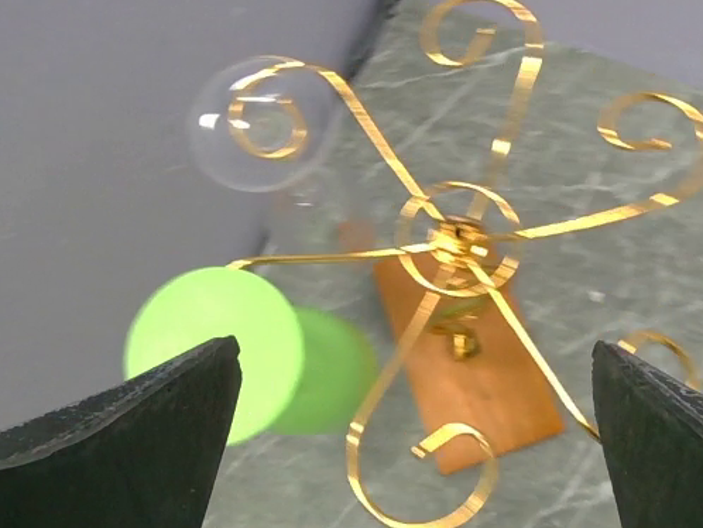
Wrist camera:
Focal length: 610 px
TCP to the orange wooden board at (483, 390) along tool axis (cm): 20
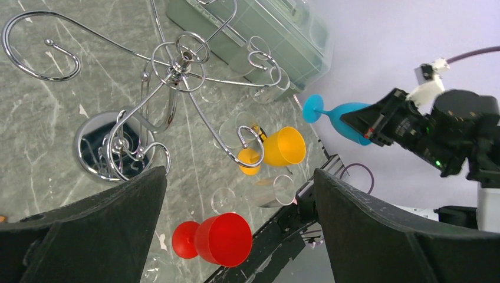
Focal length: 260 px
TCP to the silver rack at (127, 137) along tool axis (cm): 24
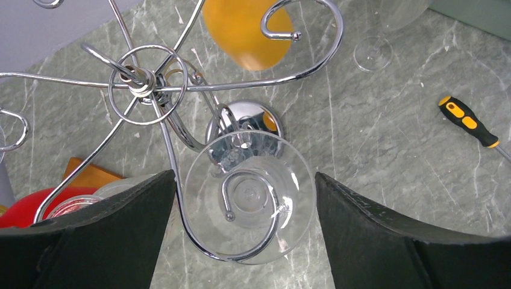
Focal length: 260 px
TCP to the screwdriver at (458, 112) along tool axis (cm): 22
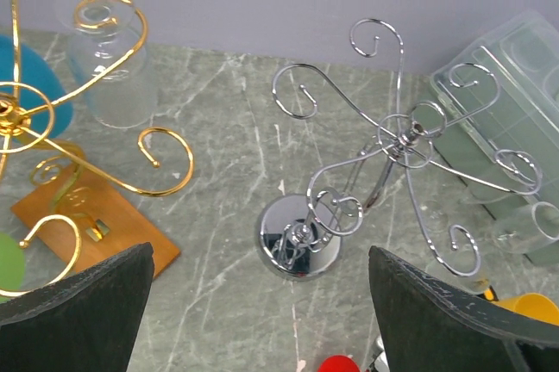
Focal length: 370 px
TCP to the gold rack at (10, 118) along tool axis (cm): 12
